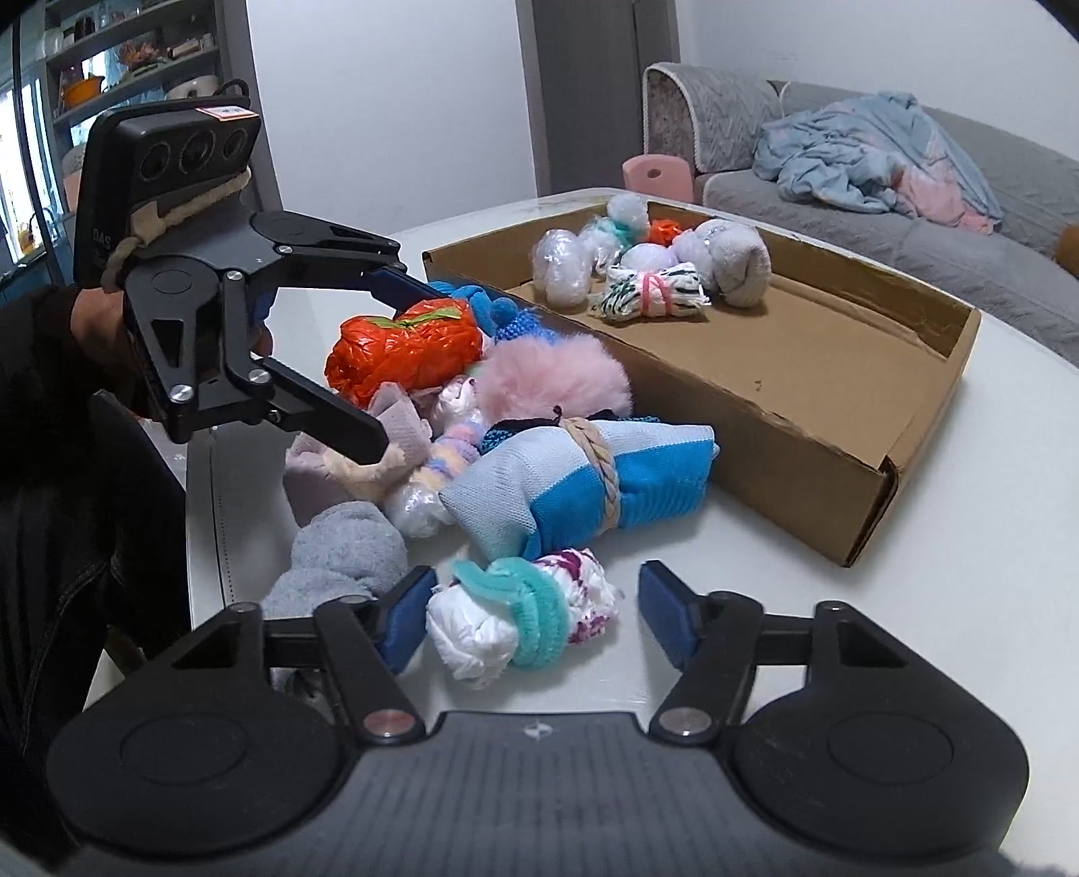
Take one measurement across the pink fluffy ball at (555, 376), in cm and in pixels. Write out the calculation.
Real size: about 5.5 cm
Endpoints: (476, 381), (625, 373)
Apparent size = sqrt((625 - 476)^2 + (381 - 373)^2) = 149 px
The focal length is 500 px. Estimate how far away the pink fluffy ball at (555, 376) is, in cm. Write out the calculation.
Distance from the camera = focal length * real size / apparent size = 500 * 5.5 / 149 = 18.5 cm
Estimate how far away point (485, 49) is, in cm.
98.1
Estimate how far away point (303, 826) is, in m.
0.036
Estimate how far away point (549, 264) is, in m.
0.290
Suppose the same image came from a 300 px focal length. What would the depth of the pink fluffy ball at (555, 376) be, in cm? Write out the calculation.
Distance from the camera = focal length * real size / apparent size = 300 * 5.5 / 149 = 11.1 cm
